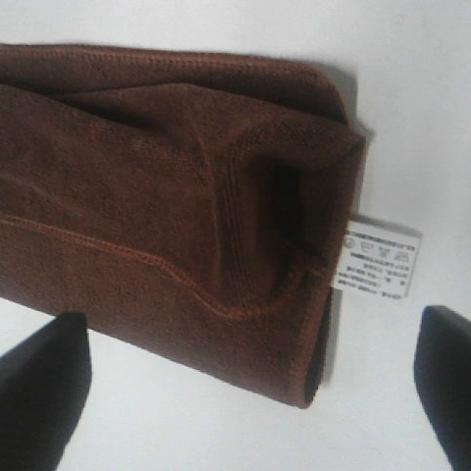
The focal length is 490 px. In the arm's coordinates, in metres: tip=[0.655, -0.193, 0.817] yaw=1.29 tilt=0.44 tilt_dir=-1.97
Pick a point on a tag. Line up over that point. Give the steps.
Tag: at (376, 257)
Where the gripper would land: (321, 255)
Gap right in the picture: about 0.018 m
Gap up in the picture: about 0.000 m
Picture right, in the arm's axes = (cos(yaw), sin(yaw)) = (cos(1.29), sin(1.29)) = (0.277, 0.961)
Picture up, in the arm's axes = (-sin(yaw), cos(yaw)) = (-0.961, 0.277)
Move = gap right * picture right + gap up * picture up = 0.018 * (0.277, 0.961) + 0.000 * (-0.961, 0.277) = (0.005, 0.017) m
Goal = tip + move = (0.655, -0.193) + (0.005, 0.017) = (0.660, -0.176) m
Length of the move = sqrt(0.005^2 + 0.017^2) = 0.018 m
Lined up before moving (within 0.02 m)? 0.018 < 0.02, so yes
